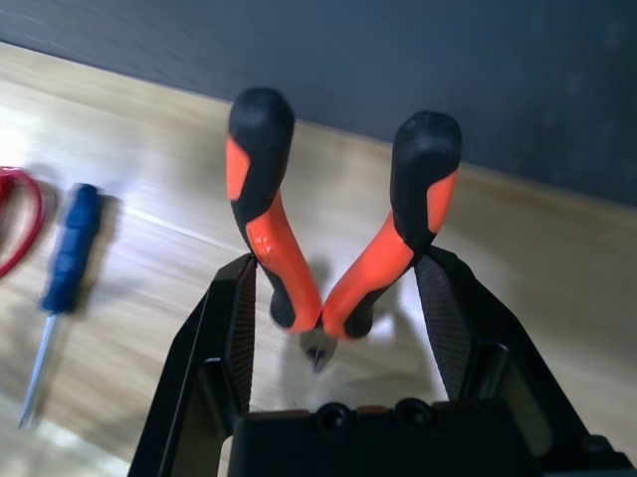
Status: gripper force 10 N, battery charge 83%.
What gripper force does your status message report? 10 N
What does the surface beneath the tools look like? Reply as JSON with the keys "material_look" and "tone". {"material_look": "wood grain", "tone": "light"}
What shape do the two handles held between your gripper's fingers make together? They spread apart to form a V shape.
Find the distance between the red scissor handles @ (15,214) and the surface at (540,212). 34.1 cm
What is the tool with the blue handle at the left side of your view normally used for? It is normally used for turning screws.
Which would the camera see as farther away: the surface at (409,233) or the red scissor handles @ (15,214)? The red scissor handles @ (15,214)
